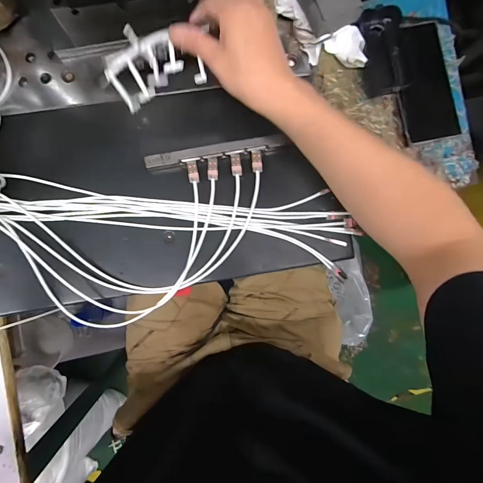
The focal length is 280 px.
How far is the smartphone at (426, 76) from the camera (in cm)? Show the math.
Opposite edges: (407, 26), (435, 139)
True size parallel to the image plane ≈ 15.6 cm
Size in pixels = √((435 − 407)² + (139 − 26)²) = 116 px
Distance = focal length × true size ÷ size in pixels = 280 × 15.6 ÷ 116 = 37.7 cm
